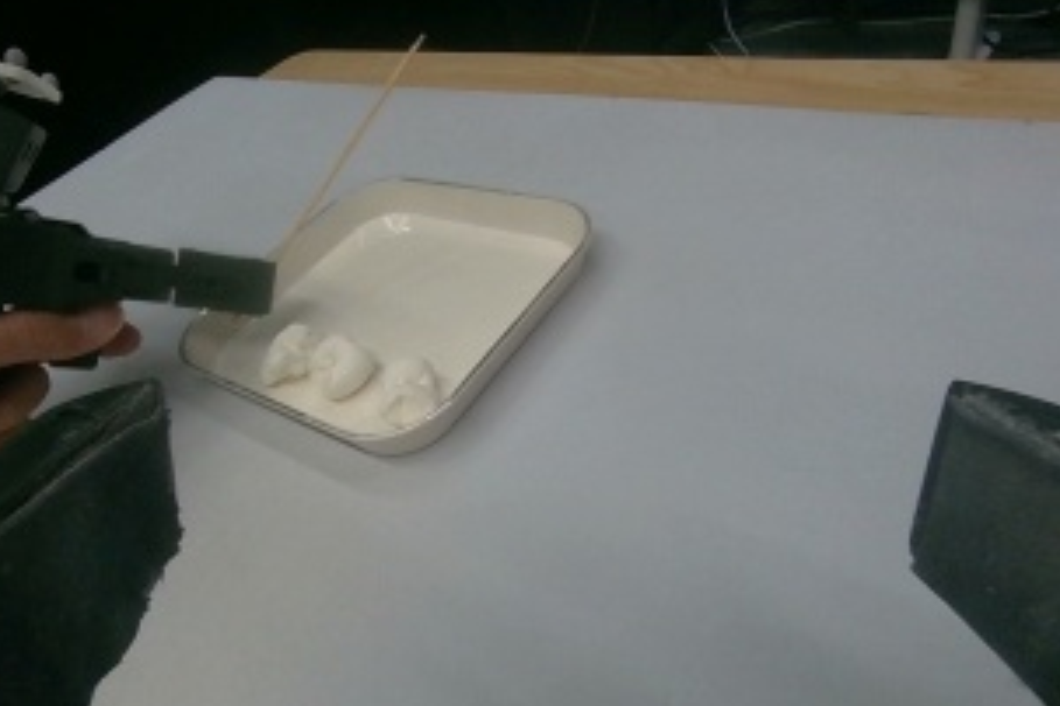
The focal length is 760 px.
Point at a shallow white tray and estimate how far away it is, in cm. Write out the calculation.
Pixel: (425, 270)
Edge pixels: (285, 410), (503, 192)
Apparent size = sqrt((503 - 285)^2 + (410 - 192)^2) = 308 px
Actual size: about 14.4 cm
Distance = focal length * actual size / apparent size = 760 * 14.4 / 308 = 35.5 cm
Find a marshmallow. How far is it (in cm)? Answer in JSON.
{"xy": [411, 382], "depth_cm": 28.8}
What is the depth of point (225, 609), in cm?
25.0
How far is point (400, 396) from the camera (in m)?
0.28
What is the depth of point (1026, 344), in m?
0.24
